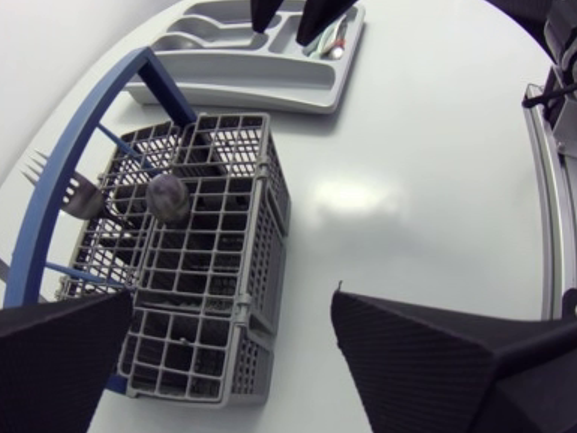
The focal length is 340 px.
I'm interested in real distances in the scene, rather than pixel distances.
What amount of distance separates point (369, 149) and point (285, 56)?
178 millimetres

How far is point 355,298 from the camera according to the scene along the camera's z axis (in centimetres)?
9.6

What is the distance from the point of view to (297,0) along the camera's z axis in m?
0.525

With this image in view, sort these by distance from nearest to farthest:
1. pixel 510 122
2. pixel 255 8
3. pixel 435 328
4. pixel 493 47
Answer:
pixel 435 328
pixel 255 8
pixel 510 122
pixel 493 47

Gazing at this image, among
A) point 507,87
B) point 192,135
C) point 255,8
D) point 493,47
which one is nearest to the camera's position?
point 255,8

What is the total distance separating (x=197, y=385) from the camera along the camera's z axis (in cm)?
17.1

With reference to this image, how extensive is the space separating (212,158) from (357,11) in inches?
16.84

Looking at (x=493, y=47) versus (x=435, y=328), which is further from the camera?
(x=493, y=47)

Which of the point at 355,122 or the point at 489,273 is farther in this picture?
the point at 355,122

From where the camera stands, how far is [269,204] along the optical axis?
268 millimetres

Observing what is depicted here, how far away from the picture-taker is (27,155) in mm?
533

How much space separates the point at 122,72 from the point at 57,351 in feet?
0.583

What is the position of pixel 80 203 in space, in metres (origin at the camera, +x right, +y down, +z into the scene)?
(-0.129, -0.008, 0.183)

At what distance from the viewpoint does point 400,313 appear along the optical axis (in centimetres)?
7.3

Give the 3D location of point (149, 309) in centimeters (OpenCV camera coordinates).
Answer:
(-8.5, 5.9, 19.4)

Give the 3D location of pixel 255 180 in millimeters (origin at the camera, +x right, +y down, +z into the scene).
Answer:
(-23, -25, 233)

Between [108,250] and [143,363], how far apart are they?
0.103 metres

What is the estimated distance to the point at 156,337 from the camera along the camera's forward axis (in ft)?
0.612

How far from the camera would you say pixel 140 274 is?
20.6 centimetres

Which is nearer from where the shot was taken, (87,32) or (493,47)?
(493,47)

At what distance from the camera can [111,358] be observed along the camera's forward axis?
82 mm

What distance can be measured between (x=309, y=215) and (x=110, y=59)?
25.26 inches

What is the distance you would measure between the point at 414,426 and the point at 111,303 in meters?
0.084
